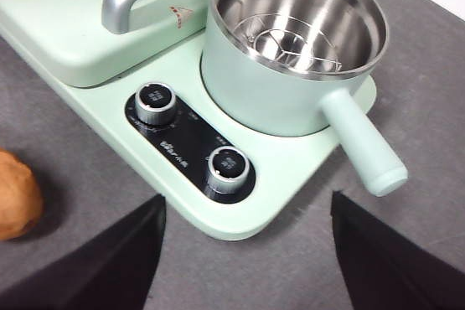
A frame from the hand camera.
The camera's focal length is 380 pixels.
If the camera wanted to lean toward the potato, which way would it lean, right or left?
Answer: Left.
In a sideways sweep starting at the far left edge of the camera view, does the gripper line up with the potato before or after its current spot?
Answer: Before.
